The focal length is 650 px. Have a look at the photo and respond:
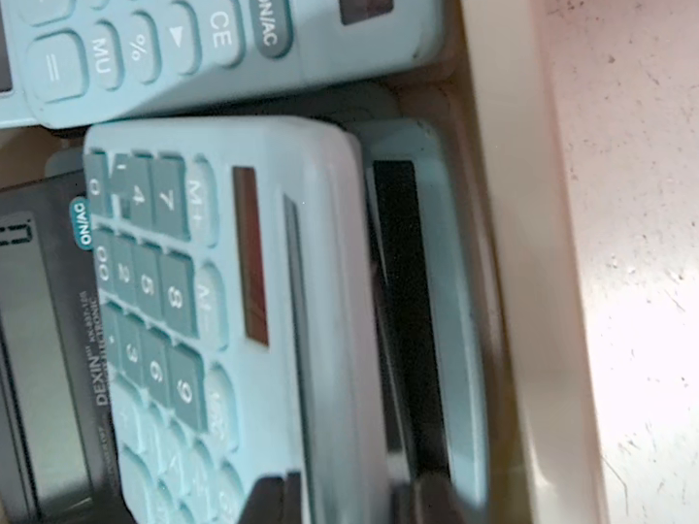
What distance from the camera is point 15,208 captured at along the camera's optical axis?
0.22m

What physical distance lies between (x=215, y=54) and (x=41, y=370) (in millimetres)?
129

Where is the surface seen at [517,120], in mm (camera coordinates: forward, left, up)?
(107, -28, 23)

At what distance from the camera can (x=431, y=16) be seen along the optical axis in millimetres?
126

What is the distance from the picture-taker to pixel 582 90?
0.24m

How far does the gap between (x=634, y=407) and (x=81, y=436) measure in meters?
0.20

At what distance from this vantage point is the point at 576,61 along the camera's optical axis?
0.24 metres

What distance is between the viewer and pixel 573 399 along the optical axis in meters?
0.12

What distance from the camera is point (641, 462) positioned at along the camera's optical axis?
0.880 ft

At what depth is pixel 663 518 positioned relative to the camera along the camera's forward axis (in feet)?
0.89

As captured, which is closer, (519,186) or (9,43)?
(519,186)

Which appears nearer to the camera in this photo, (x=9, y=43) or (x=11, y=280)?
(x=9, y=43)

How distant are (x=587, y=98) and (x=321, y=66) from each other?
0.13 meters

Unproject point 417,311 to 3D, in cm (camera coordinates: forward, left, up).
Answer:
(16.4, -1.7, -1.0)

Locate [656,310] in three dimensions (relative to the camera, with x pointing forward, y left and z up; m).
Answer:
(0.250, -0.116, -0.015)

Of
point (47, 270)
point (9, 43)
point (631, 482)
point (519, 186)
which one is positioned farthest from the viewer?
point (631, 482)

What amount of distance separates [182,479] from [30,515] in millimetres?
100

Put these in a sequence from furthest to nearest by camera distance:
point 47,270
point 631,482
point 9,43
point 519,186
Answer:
point 631,482 → point 47,270 → point 9,43 → point 519,186

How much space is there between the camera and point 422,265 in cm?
16.0

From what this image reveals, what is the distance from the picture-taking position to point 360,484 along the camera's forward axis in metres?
0.09

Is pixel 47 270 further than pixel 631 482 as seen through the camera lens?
No

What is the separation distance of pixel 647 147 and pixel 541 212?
0.496 feet

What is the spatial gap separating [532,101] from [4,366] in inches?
7.92
